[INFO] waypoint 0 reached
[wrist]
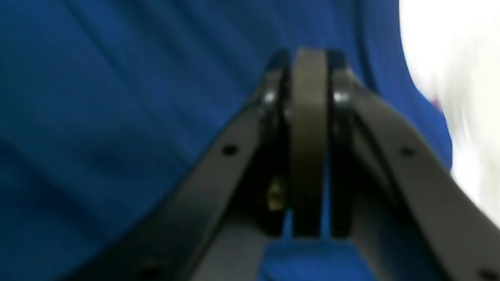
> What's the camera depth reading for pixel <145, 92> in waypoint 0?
approximately 18.3 cm
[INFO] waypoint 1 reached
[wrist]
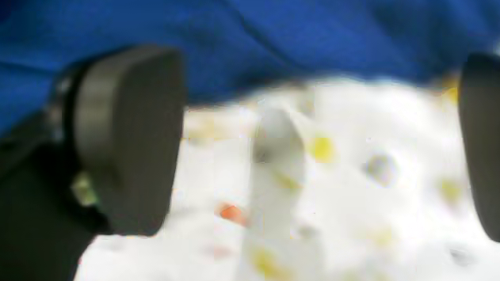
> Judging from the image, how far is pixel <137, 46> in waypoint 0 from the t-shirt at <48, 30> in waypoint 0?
approximately 3.2 cm
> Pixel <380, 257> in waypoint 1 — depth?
approximately 17.1 cm
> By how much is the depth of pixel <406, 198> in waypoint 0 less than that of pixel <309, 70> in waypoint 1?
10.5 cm
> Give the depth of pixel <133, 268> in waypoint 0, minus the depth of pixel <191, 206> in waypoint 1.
-13.4 cm
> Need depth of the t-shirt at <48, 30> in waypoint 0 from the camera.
approximately 17.6 cm
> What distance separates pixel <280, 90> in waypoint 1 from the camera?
approximately 17.8 cm
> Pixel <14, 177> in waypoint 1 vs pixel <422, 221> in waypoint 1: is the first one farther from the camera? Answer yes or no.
no
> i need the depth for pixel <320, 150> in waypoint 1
approximately 17.6 cm
